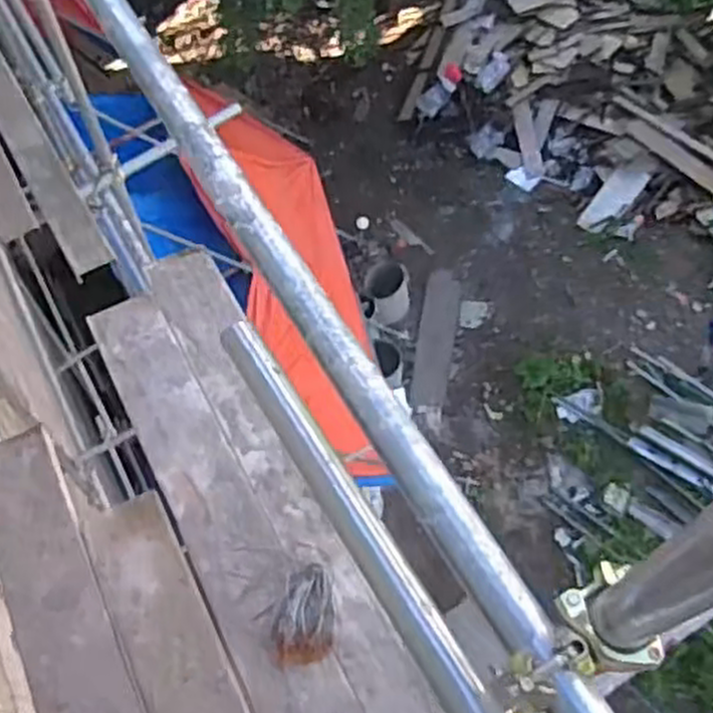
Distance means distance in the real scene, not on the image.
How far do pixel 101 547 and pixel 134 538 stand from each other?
0.06 meters

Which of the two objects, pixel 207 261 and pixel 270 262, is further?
pixel 207 261

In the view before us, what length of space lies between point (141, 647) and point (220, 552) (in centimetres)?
19.5

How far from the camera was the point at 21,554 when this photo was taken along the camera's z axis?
1.41 m

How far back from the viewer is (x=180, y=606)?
4.366ft

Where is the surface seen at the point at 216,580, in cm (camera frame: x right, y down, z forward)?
(-23.8, 38.0, 135.5)

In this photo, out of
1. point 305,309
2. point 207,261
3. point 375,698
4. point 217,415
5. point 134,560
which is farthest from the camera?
point 207,261

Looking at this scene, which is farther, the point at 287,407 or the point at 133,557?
the point at 133,557

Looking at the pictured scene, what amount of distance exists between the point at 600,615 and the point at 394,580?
9.07 inches

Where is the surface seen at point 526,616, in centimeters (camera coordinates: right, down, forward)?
(14.0, 21.5, 67.3)

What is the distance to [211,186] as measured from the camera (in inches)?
34.97

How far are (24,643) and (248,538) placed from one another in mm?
400

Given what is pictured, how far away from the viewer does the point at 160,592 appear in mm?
1355

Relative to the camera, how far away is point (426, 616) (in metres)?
0.80

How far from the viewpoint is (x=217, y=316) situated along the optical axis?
1.69 m

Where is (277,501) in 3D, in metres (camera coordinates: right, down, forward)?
(-0.146, 0.267, 1.471)

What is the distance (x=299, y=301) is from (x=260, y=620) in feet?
2.30

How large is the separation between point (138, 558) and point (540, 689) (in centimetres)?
92.3

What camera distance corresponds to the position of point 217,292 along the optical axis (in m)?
1.71

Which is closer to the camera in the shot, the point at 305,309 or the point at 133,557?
the point at 305,309

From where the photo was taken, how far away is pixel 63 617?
1.35 meters

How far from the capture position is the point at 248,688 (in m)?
1.26

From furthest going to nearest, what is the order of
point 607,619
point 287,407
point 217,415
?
point 217,415 → point 287,407 → point 607,619
